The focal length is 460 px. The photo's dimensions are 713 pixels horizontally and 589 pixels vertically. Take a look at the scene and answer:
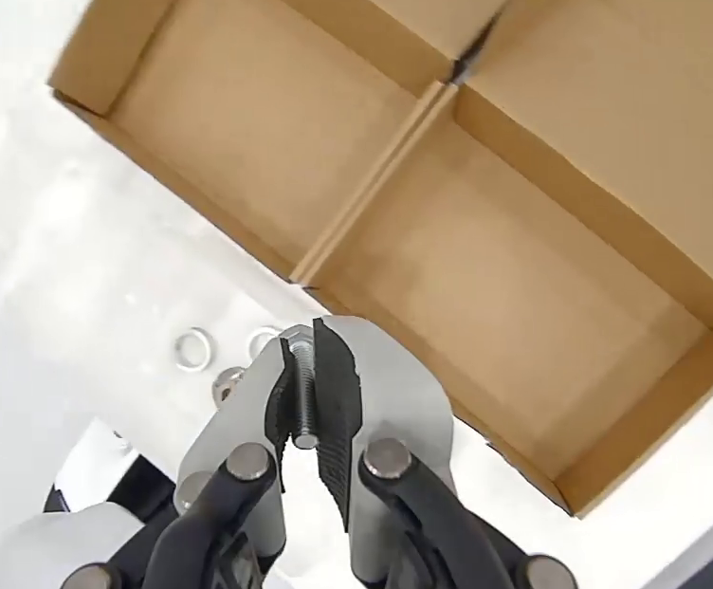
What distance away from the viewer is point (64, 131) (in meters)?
0.521

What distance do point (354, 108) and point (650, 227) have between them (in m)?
0.286

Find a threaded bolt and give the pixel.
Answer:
[302,395]

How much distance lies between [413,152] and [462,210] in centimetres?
7.2

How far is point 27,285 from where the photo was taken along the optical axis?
544 mm

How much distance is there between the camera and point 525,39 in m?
0.400

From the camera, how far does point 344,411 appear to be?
0.344 feet

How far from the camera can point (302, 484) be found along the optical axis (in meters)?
0.483

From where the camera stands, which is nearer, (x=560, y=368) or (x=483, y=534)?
(x=483, y=534)

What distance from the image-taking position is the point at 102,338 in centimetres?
52.3

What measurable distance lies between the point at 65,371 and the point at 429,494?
0.596 meters

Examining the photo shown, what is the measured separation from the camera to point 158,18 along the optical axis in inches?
19.07

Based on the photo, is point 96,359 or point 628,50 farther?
point 96,359

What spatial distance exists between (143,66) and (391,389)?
0.534 m

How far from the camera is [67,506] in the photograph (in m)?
0.938

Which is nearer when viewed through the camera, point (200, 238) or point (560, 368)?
point (560, 368)

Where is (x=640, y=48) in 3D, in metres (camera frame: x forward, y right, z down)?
(0.438, 0.259, -0.226)

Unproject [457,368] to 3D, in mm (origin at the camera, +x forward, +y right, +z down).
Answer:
(450, 94, 74)
